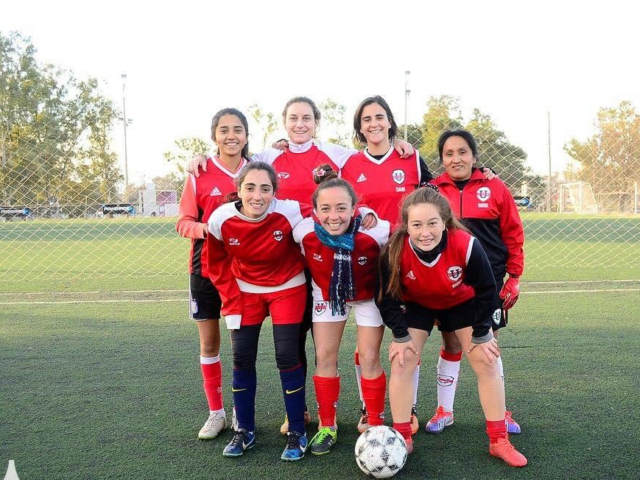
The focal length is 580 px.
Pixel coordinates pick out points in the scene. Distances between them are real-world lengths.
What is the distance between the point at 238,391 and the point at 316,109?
157 centimetres

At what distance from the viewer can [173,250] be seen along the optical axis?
43.2 feet

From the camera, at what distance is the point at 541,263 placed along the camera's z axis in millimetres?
9387

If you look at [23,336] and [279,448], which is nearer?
[279,448]

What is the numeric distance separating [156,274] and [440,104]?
28.4 feet

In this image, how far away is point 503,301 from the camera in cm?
300

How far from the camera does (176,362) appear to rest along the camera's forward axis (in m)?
4.12

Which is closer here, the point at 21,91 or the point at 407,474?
the point at 407,474

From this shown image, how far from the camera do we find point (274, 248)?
112 inches

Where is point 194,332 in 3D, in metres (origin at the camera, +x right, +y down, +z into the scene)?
(-1.08, 0.79, 5.01)

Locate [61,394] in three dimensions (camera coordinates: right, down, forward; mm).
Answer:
(-1536, 921, 3480)

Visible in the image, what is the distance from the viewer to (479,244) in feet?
8.53

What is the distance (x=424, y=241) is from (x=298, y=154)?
986mm

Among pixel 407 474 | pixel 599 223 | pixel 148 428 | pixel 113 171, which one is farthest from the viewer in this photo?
pixel 599 223

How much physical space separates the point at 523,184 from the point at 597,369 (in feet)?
32.1

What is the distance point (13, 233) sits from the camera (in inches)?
622

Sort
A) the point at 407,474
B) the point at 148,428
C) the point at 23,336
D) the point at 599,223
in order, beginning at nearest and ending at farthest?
the point at 407,474 < the point at 148,428 < the point at 23,336 < the point at 599,223

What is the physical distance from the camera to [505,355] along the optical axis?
13.7 ft

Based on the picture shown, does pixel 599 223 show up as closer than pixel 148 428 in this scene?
No

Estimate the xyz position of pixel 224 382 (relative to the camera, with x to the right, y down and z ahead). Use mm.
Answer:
(-610, 914, 3751)

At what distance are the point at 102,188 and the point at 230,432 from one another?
974 centimetres

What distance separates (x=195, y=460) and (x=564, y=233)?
14.2 m

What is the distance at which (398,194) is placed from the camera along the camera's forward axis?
310 cm
